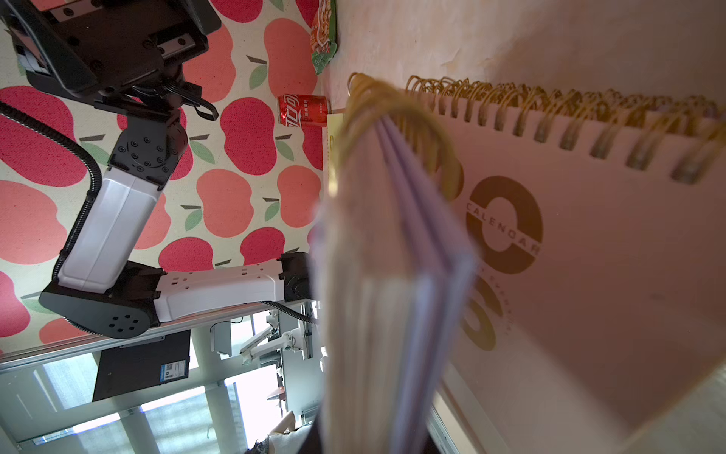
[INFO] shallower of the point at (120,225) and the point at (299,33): the point at (120,225)
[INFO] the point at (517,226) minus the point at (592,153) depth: 25 millimetres
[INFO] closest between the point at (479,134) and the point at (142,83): the point at (479,134)
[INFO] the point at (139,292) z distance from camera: 377 millimetres
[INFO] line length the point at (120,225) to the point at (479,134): 414 millimetres
